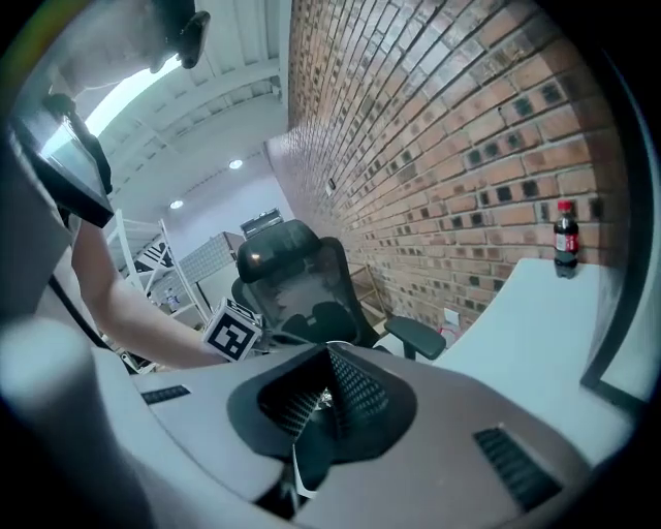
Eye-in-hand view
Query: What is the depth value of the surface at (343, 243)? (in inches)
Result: approximately 67.7 inches
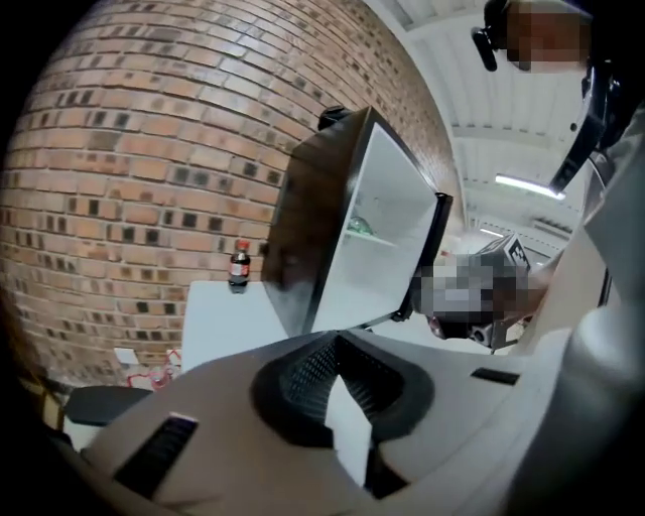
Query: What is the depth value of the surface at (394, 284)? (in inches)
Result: approximately 20.8 inches
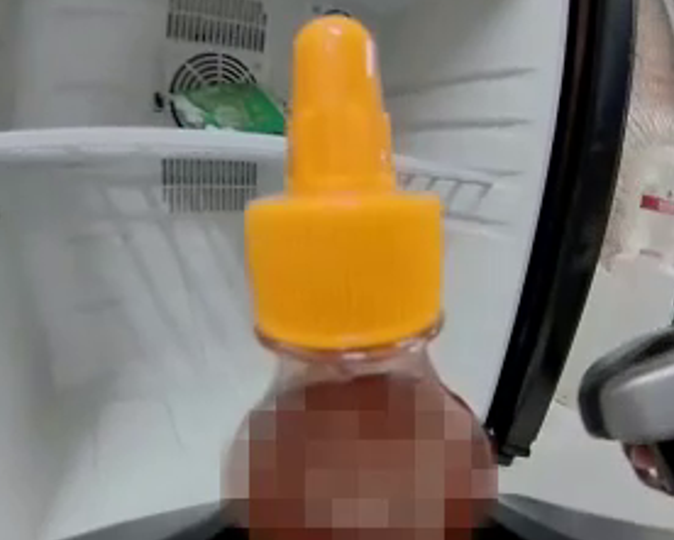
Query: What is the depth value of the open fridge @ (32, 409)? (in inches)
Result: approximately 8.2 inches
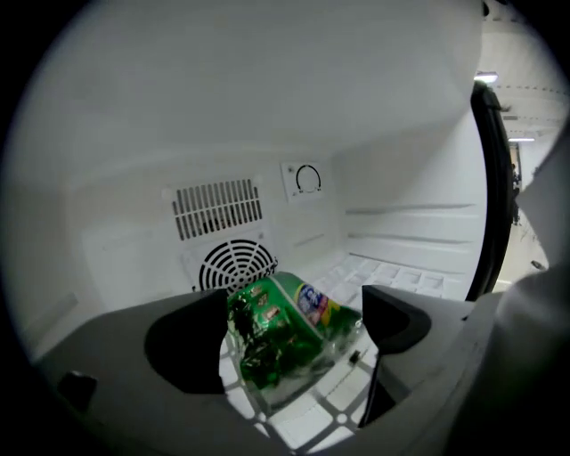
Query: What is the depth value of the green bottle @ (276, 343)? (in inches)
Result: approximately 2.5 inches
